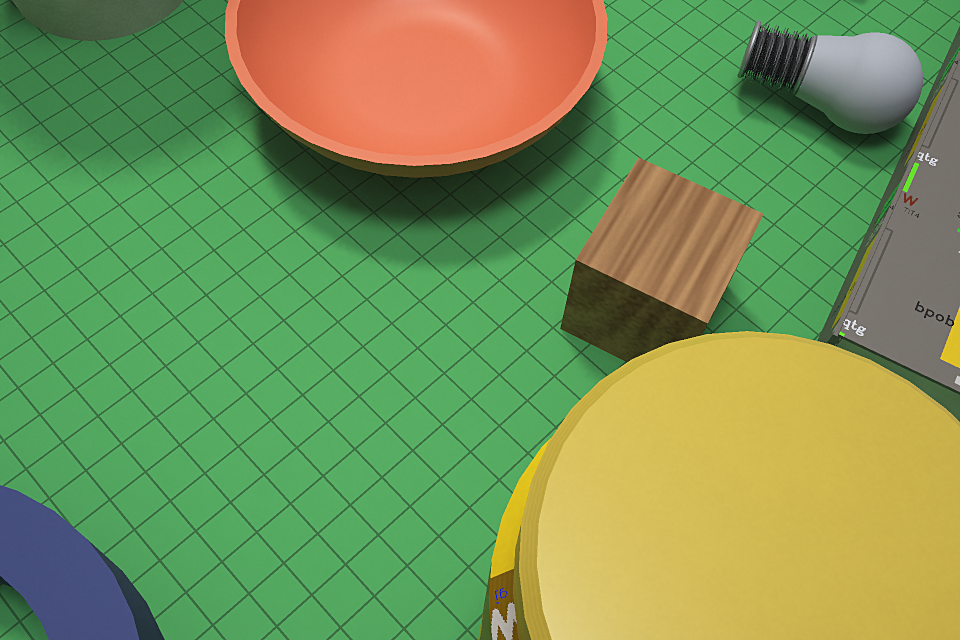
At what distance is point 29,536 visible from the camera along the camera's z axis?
188 mm

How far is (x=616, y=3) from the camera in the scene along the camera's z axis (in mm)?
299

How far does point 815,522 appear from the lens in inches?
4.63

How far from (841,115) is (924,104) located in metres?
0.036

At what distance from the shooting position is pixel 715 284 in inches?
8.34

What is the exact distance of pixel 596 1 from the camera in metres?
0.259

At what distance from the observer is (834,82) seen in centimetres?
26.0

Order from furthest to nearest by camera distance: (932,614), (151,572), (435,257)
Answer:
(435,257) → (151,572) → (932,614)

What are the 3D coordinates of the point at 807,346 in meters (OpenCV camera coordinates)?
(0.044, 0.004, 0.130)

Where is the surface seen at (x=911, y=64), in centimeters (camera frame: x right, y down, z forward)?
(11.5, -6.8, 25.6)

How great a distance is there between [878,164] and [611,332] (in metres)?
0.102

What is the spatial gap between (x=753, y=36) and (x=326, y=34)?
12.1cm

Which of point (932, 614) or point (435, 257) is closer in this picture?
point (932, 614)

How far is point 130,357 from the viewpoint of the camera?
23.4 centimetres

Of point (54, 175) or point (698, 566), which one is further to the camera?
point (54, 175)

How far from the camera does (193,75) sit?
0.913 feet
